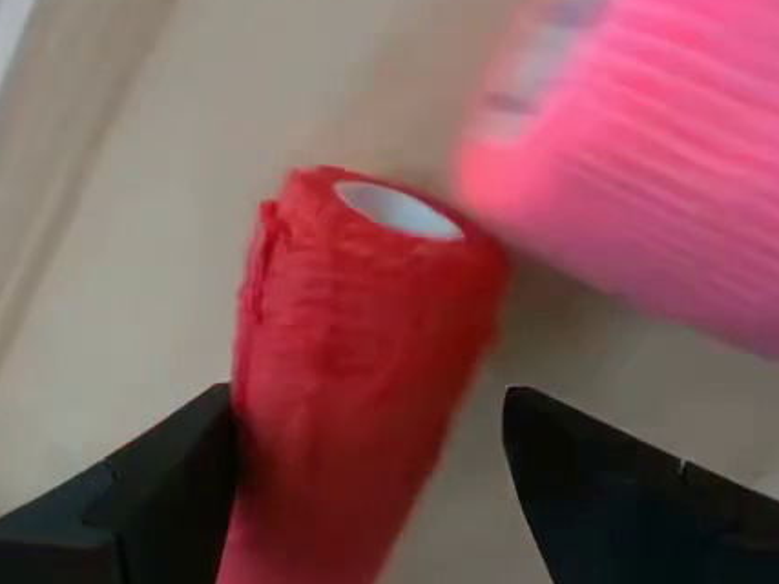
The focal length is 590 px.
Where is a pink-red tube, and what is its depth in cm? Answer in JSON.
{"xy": [353, 376], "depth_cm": 8.9}
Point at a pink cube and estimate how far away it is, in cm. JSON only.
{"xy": [719, 157], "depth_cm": 6.7}
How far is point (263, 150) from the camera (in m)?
0.114
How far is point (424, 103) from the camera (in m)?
0.107
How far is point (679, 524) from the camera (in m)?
0.062
